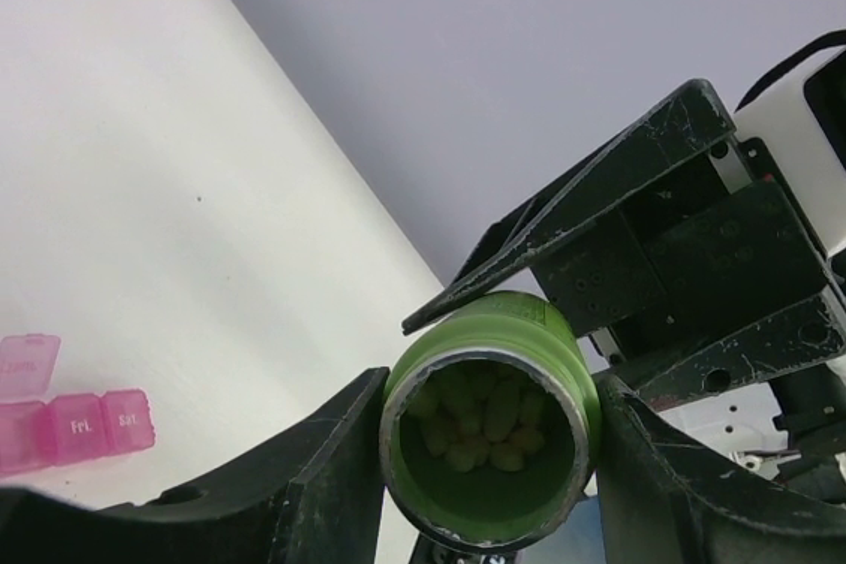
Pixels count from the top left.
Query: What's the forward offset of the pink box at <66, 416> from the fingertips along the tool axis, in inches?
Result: Around 3.4 in to go.
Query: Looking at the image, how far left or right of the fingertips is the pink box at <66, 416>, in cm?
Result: Probably 24.6 cm left.
